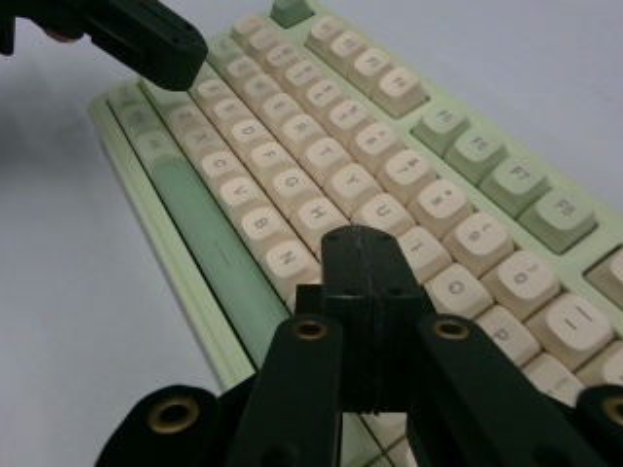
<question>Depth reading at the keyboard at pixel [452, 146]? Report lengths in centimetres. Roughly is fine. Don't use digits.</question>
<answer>sixteen centimetres</answer>
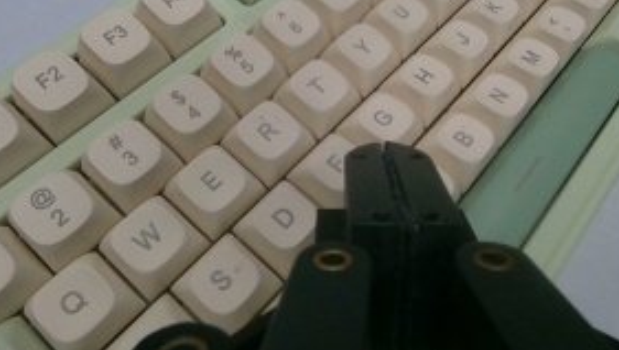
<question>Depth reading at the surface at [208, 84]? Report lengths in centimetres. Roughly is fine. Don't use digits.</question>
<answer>twelve centimetres</answer>
